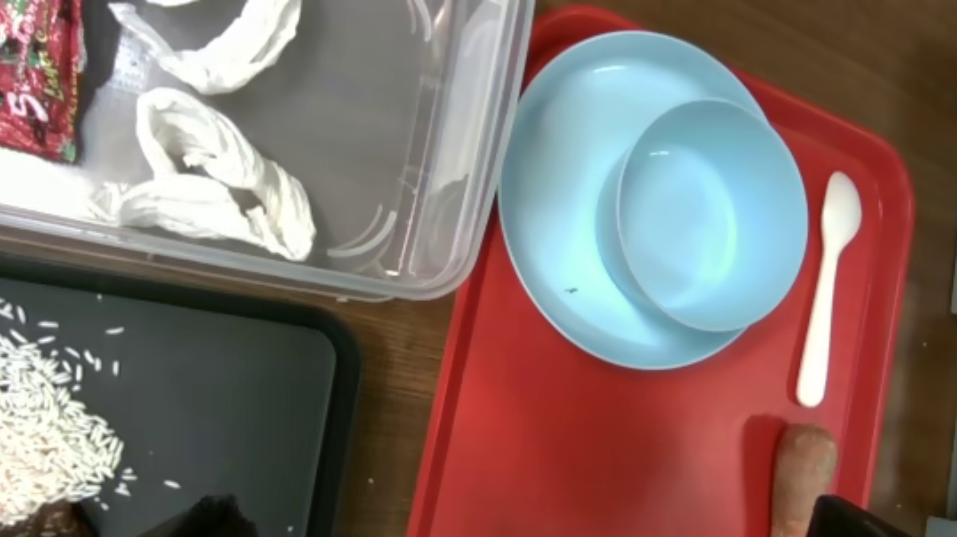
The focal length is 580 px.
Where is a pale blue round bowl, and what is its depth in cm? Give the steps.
Position in the image: (701, 216)
Edges: (665, 312), (753, 114)
Span in pixels = √((753 - 665)² + (312 - 114)²) = 217 px
Real span ≈ 12.1 cm
Depth = focal length · real span / span in pixels = 580 · 12.1 / 217 = 32.3 cm
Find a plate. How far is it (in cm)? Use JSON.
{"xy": [630, 73], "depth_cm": 32.6}
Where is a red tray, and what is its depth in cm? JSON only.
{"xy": [587, 532], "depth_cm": 32.6}
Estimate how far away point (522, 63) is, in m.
0.206
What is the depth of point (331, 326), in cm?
27.5
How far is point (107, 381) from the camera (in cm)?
24.6
